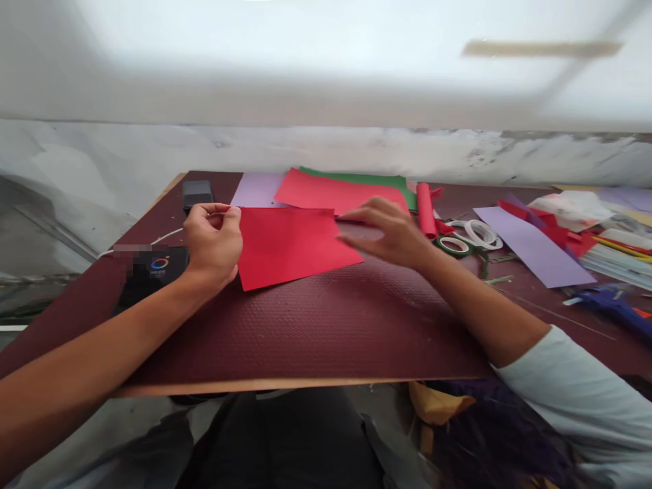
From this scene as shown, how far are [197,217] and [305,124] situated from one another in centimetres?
46.8

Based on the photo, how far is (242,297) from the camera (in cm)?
27.9

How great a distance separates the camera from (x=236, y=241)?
0.748 ft

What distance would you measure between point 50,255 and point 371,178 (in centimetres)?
142.9

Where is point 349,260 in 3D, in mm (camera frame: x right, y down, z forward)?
(36, 36, 367)

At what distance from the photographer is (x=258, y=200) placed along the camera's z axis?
1.525ft

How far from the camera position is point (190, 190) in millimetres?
385

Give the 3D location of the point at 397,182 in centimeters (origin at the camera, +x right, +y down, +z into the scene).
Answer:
(19.1, -22.7, 62.2)

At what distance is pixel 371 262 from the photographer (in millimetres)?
380

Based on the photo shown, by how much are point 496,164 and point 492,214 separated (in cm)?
34.1

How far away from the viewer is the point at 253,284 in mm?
271

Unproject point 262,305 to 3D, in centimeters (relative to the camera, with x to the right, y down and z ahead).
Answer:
(-8.8, 11.0, 27.5)

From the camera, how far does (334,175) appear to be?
0.576 m

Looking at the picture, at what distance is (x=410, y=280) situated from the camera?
1.190 ft

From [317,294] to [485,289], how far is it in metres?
0.197

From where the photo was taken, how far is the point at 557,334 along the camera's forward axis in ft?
0.839
